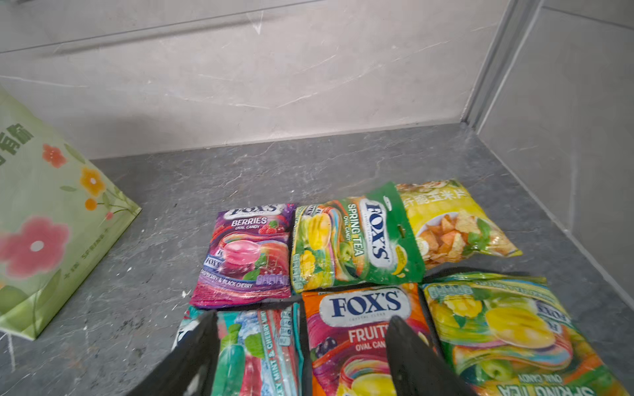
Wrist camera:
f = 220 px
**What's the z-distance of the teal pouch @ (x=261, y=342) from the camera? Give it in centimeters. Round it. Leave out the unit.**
23

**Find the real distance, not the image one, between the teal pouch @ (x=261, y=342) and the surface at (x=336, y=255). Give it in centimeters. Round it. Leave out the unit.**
12

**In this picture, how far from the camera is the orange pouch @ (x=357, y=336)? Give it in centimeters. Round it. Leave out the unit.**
22

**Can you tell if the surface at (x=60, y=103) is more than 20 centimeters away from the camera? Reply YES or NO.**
YES.

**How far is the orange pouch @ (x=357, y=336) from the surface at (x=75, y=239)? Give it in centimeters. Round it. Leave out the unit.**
38

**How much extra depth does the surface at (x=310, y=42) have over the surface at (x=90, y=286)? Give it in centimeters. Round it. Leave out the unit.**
9

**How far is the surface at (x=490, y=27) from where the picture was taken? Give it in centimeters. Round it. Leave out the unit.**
40

